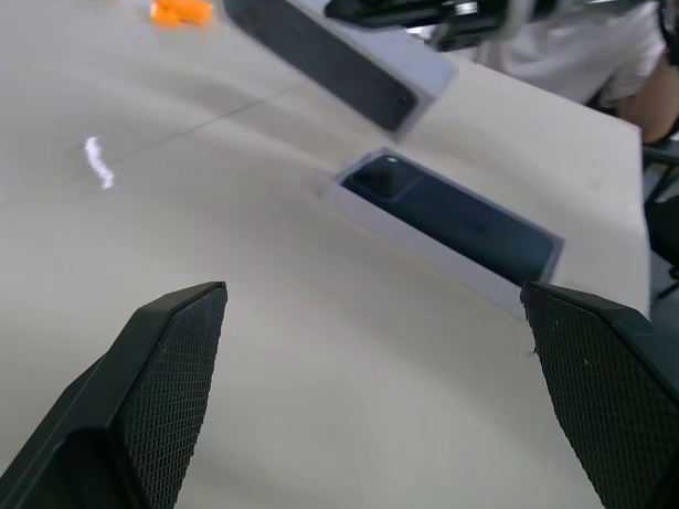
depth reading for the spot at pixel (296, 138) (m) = 0.372
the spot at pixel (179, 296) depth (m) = 0.084
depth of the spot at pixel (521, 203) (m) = 0.382
